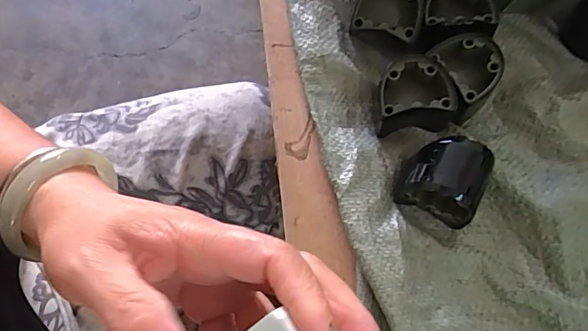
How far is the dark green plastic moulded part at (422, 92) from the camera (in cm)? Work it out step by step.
Endpoints: (423, 56), (423, 130)
Real size: about 4.7 cm
Size in the image = 130 - 56 = 74 px
Focal length: about 460 px
Depth = focal length * real size / size in the image = 460 * 4.7 / 74 = 29.2 cm
